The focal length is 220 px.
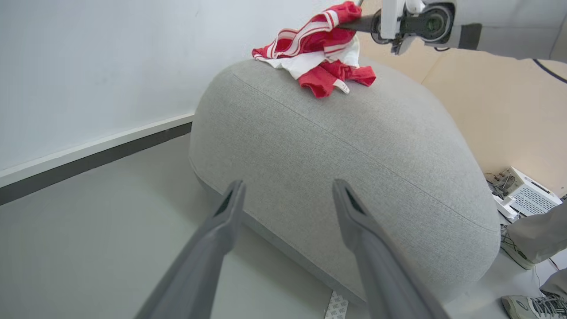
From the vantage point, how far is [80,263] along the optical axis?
350 millimetres

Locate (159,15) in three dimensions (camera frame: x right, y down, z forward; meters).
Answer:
(-0.254, -0.315, 0.429)

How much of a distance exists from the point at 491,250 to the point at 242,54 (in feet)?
2.57

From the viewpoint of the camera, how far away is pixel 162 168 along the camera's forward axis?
22.46 inches

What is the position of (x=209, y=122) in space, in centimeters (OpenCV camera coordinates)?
(-12.9, -8.1, 37.6)

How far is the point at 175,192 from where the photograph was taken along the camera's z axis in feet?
1.73

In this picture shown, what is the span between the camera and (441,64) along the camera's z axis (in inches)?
46.41

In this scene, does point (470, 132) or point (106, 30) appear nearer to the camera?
point (106, 30)

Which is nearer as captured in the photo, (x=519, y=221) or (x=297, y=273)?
(x=297, y=273)

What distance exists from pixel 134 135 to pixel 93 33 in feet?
0.79

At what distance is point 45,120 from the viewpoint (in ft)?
1.19

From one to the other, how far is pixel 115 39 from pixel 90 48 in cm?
4.9

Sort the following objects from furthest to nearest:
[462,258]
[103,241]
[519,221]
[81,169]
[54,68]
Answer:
[519,221]
[81,169]
[103,241]
[54,68]
[462,258]

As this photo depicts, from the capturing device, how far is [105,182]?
47.9cm

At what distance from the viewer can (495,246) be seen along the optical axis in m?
0.29

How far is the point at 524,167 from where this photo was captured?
3.863 feet

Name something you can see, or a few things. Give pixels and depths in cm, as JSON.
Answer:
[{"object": "red-and-white striped garment", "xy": [319, 48], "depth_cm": 37.1}, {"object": "seat", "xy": [354, 145], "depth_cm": 31.1}, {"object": "dark baseboard", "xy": [88, 159], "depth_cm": 47.0}]

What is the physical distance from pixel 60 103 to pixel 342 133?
497 mm
